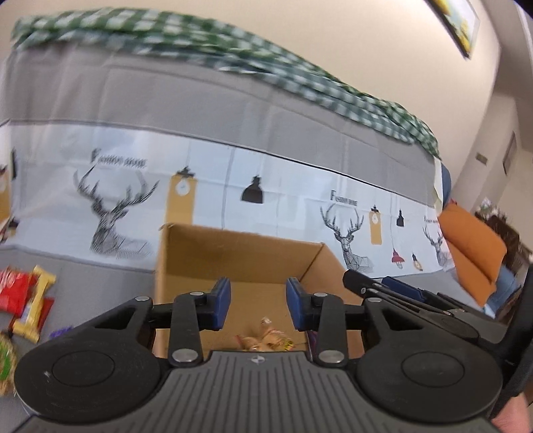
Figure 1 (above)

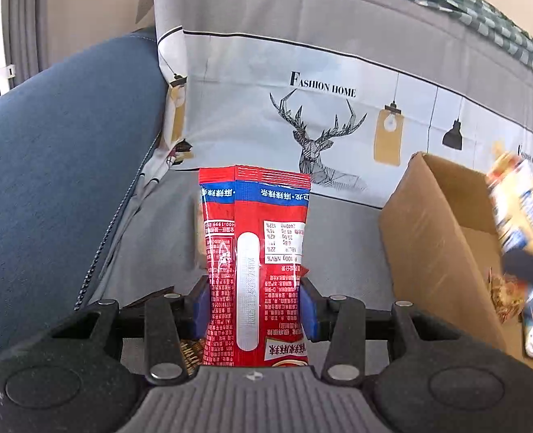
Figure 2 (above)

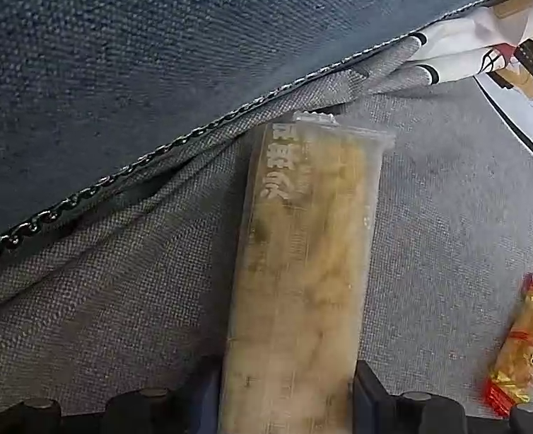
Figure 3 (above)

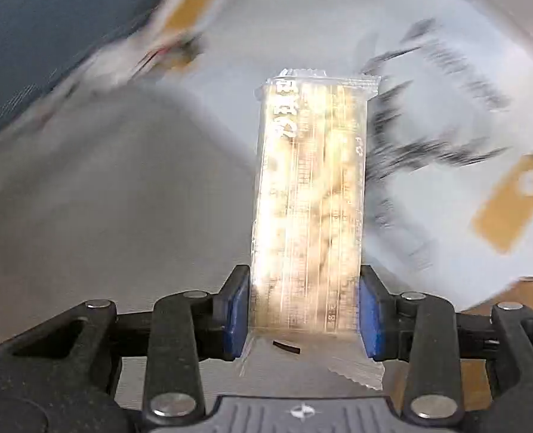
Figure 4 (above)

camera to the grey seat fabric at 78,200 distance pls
It's about 28.3 cm away.

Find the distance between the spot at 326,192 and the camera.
I'd estimate 14.6 cm.

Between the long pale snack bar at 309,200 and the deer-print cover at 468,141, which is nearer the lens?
Closer: the long pale snack bar

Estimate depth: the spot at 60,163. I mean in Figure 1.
Roughly 37.9 cm from the viewpoint.

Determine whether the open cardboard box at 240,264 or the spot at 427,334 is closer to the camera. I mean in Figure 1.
the spot at 427,334

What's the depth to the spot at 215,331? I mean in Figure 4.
I'd say 10.2 cm.

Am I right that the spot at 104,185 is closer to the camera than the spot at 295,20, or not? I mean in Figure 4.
yep

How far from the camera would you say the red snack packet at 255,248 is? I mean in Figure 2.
Its depth is about 14.4 cm.

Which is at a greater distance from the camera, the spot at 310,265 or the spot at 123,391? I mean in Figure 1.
It would be the spot at 310,265.

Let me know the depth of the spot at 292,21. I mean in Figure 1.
Maybe 61.2 cm.

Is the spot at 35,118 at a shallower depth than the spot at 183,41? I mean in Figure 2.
yep

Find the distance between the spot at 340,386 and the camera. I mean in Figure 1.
It's about 4.7 cm away.

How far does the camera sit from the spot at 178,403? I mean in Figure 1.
4.1 cm.

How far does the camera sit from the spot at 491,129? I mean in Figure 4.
The camera is 42.5 cm from the spot at 491,129.

